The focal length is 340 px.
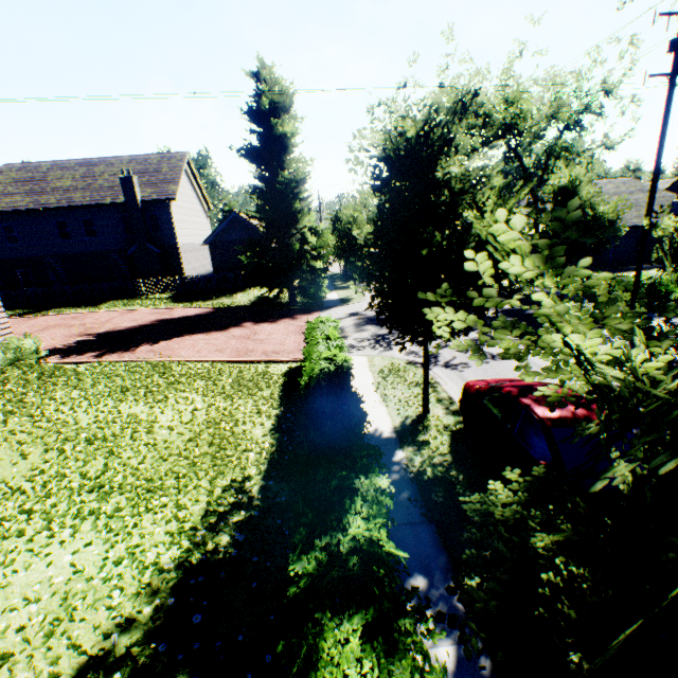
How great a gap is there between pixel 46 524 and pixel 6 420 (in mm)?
4344

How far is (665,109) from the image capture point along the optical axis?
1203 cm

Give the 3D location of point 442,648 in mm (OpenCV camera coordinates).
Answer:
(1206, 3619, 3959)

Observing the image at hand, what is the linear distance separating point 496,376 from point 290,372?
22.9ft

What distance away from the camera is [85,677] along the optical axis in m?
3.72

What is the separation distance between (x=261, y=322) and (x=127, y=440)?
38.4 feet

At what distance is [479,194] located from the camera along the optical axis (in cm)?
732

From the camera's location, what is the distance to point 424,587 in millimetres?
4648

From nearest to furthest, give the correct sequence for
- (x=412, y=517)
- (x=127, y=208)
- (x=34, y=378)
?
(x=412, y=517), (x=34, y=378), (x=127, y=208)

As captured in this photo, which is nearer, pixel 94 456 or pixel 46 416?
pixel 94 456

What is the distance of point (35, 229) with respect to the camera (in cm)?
2664

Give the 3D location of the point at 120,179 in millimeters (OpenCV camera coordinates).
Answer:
(-16496, -12022, 25562)

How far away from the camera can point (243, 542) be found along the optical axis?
5.37 m

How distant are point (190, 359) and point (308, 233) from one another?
38.8ft

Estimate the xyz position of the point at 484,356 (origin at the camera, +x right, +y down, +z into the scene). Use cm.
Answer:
(80, 10, 187)

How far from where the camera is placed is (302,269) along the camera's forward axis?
22.0 metres

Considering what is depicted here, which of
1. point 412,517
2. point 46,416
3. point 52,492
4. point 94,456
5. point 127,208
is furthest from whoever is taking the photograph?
point 127,208

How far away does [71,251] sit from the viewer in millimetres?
27297

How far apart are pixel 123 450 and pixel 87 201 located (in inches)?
1080

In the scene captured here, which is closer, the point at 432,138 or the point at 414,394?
the point at 432,138

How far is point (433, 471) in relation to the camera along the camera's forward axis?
6.80m

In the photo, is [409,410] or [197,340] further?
[197,340]

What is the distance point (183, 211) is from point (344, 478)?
3118 centimetres
